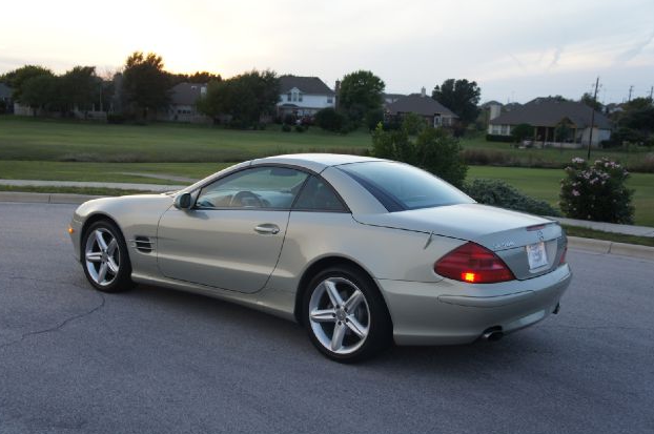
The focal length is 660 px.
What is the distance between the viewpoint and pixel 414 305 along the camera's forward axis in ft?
14.2

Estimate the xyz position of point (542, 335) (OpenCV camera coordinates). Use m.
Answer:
(1.82, 1.00, 5.57)

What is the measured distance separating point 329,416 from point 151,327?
2162 mm

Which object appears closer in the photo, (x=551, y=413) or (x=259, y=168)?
(x=551, y=413)

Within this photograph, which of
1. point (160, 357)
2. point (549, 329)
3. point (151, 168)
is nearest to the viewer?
point (160, 357)

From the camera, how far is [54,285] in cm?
663

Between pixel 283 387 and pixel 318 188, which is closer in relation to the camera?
pixel 283 387

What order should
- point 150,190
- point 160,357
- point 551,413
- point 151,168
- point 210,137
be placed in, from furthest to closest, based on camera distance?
point 210,137, point 151,168, point 150,190, point 160,357, point 551,413

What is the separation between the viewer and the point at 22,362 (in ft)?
14.9

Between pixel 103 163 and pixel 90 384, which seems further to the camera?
pixel 103 163

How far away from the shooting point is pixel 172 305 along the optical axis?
6.10m

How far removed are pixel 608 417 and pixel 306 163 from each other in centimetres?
281

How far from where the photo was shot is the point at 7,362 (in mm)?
4524

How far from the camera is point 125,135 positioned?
62502mm

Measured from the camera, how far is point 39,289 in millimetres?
6452

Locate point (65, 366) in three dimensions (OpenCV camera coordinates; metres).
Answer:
(-1.78, 1.02, 4.49)

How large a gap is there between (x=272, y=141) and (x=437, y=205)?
6106 cm

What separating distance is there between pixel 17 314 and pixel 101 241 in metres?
1.05

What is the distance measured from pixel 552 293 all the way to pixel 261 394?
2.20 meters

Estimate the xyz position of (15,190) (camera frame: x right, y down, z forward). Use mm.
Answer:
(-6752, -570, 14244)

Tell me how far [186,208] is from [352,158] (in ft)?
4.92

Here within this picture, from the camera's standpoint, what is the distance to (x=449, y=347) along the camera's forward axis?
521cm

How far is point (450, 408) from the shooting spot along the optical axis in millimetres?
4034
